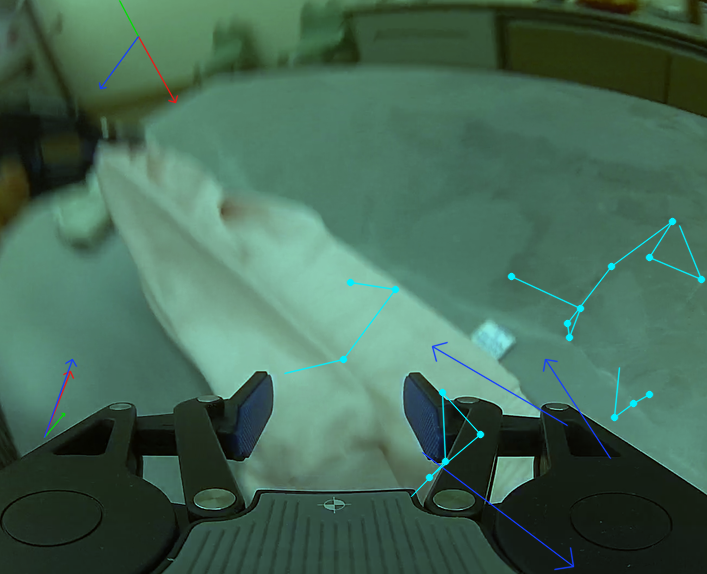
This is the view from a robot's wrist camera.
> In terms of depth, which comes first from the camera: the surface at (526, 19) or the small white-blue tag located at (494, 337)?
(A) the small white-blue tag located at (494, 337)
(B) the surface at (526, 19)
(A) the small white-blue tag located at (494, 337)
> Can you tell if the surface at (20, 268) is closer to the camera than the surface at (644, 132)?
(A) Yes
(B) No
(B) No
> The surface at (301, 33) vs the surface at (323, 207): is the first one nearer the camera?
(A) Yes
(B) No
(B) No
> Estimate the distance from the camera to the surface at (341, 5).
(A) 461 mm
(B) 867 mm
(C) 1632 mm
(C) 1632 mm
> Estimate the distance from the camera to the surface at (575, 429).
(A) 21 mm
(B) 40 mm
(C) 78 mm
(C) 78 mm
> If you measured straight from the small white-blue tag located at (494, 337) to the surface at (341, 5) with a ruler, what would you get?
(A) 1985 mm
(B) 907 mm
(A) 1985 mm
